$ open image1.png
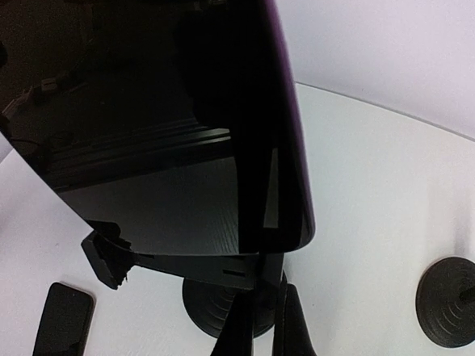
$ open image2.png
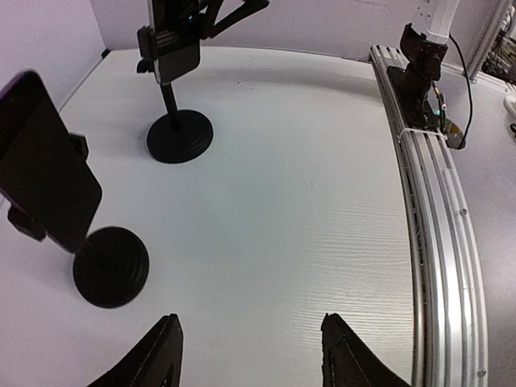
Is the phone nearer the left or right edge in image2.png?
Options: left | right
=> left
